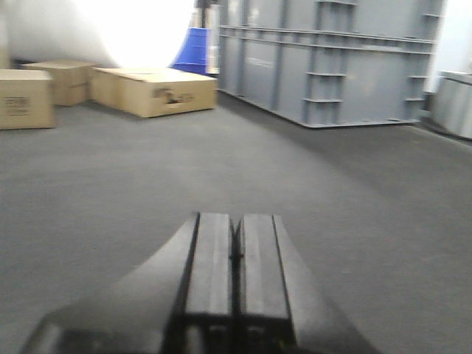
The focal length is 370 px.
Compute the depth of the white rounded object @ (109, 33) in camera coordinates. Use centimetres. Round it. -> 98
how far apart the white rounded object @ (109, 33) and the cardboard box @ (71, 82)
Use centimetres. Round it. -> 18
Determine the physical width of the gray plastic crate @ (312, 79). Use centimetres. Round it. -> 21
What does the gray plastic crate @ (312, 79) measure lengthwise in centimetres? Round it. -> 60
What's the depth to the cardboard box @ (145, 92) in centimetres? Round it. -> 84
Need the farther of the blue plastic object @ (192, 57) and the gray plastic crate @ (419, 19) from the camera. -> blue plastic object
